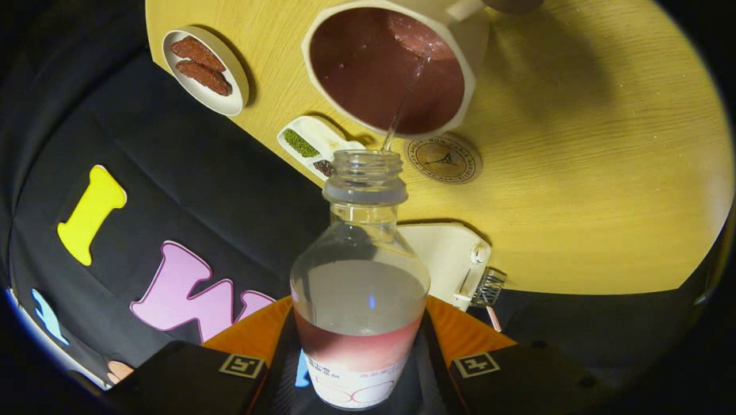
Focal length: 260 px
farther of the cup at x=394, y=67 and the surface at x=365, y=178 - The cup at x=394, y=67
nearest pick (the coaster at x=444, y=160, the bottle at x=359, y=277) - The bottle
depth to the surface at x=333, y=90 - 15.0 centimetres
d(the coaster at x=444, y=160, the bottle at x=359, y=277) - 24.9 centimetres
depth of the surface at x=554, y=270 - 42.1 centimetres
shallower of the surface at x=379, y=282 and the surface at x=497, y=57 - The surface at x=379, y=282
distance between the cup at x=394, y=67 and the surface at x=333, y=90 - 5.6 centimetres
